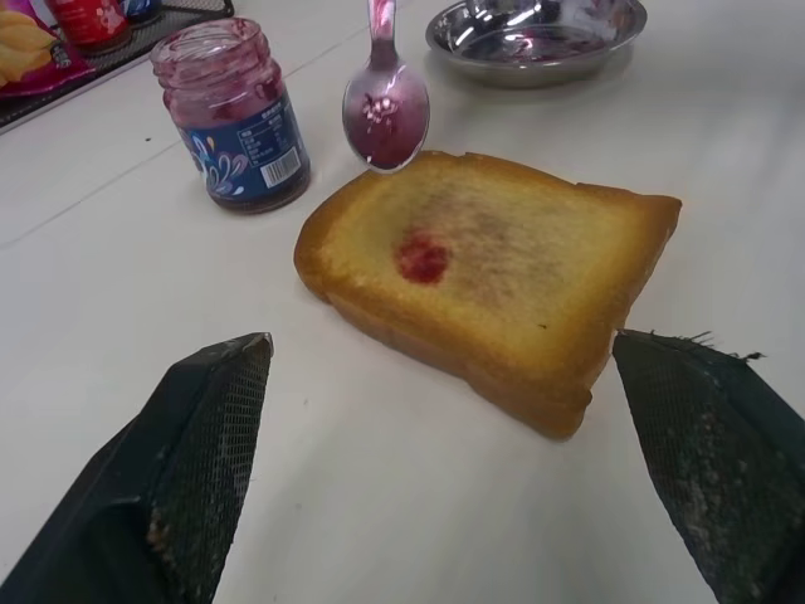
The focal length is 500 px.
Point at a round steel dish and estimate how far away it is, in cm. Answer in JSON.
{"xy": [538, 33], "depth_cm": 35.7}
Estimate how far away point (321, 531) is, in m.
0.15
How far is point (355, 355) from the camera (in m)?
0.20
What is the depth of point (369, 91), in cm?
18.3
